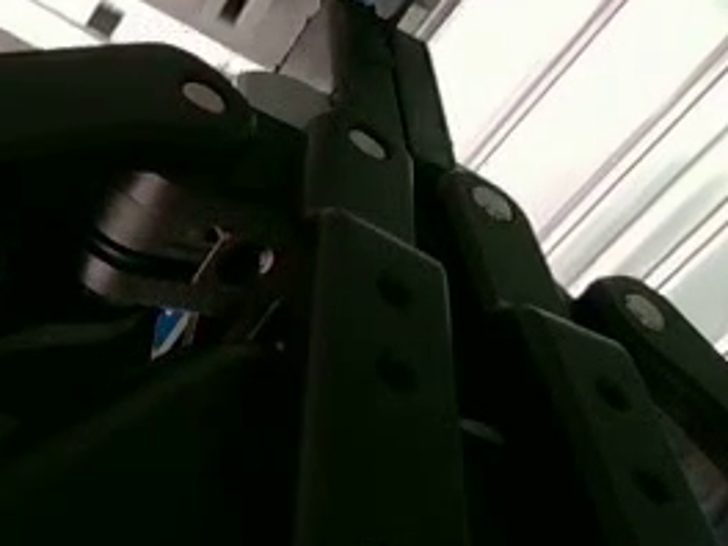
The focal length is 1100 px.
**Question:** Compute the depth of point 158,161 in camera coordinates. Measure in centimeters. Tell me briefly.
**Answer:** Point 158,161 lies at roughly 10.4cm from the camera.

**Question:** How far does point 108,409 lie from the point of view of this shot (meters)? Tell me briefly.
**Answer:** Measured from the camera, point 108,409 is 0.079m away.

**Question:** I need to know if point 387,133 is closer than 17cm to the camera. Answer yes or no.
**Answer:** yes

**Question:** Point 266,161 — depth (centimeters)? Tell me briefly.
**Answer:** Measured from the camera, point 266,161 is 11.7cm away.

